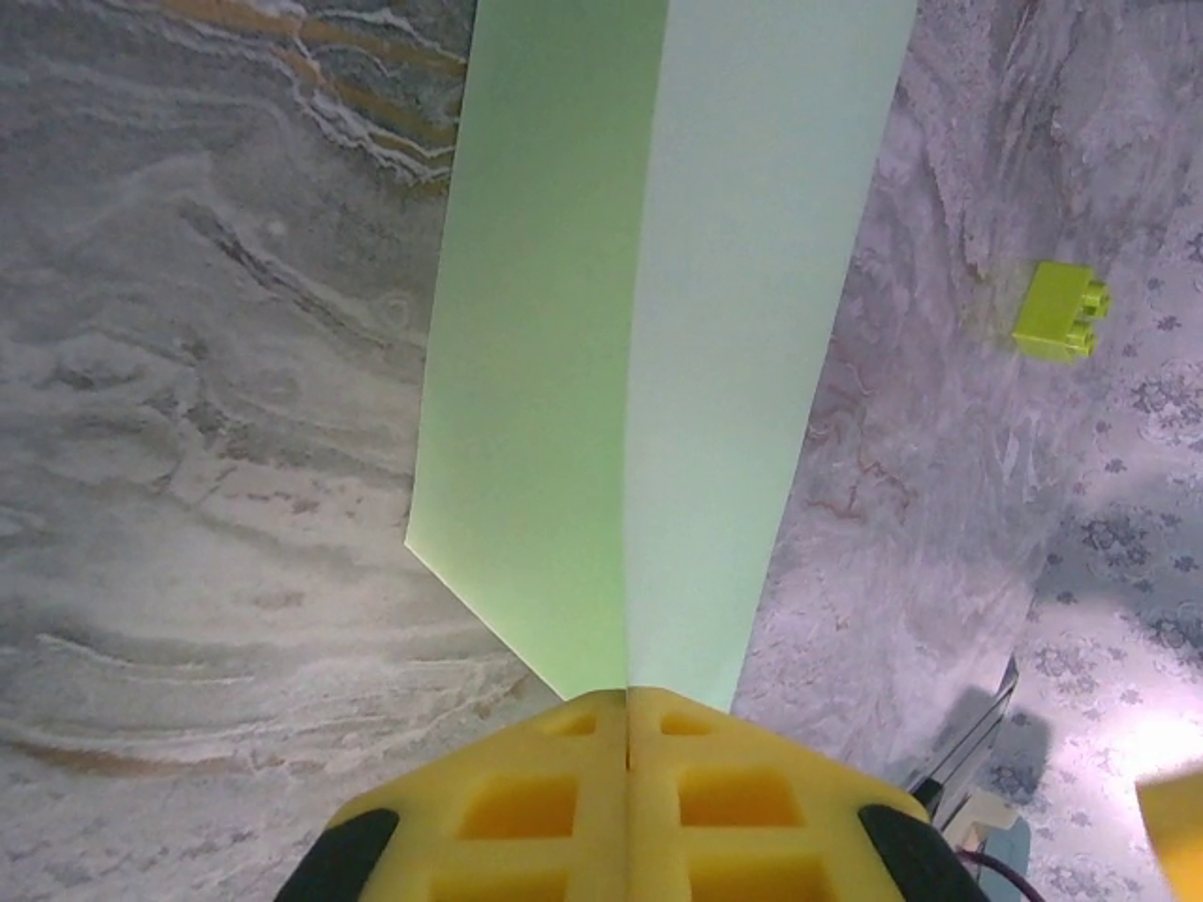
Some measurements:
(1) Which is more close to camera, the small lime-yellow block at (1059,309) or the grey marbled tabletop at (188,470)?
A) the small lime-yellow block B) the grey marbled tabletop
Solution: B
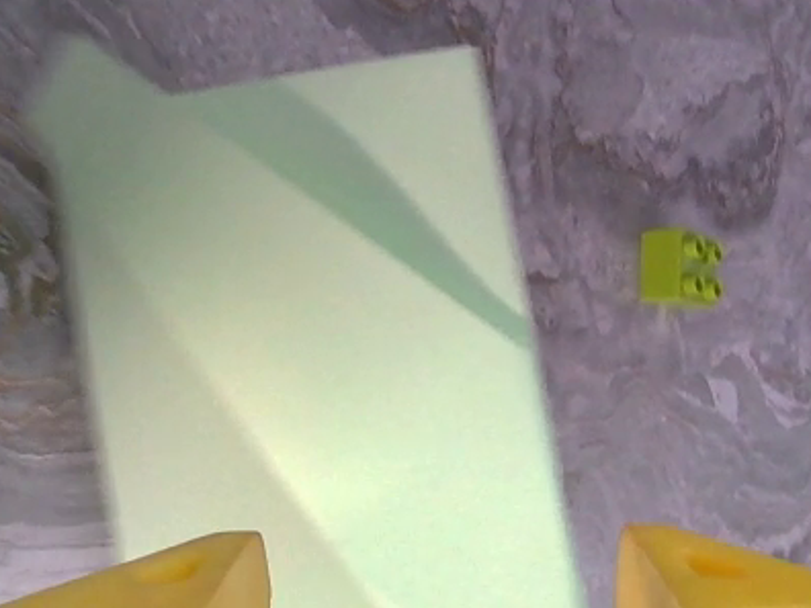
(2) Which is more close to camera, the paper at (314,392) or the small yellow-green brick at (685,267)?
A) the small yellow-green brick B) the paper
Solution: B
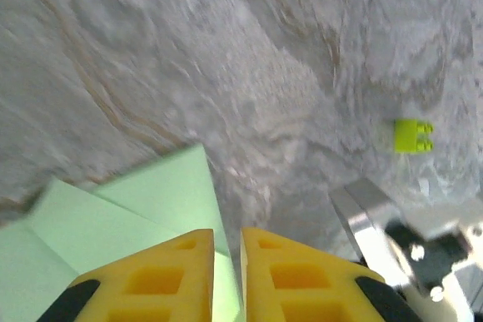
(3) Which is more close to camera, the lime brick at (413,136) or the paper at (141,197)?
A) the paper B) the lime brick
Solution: A
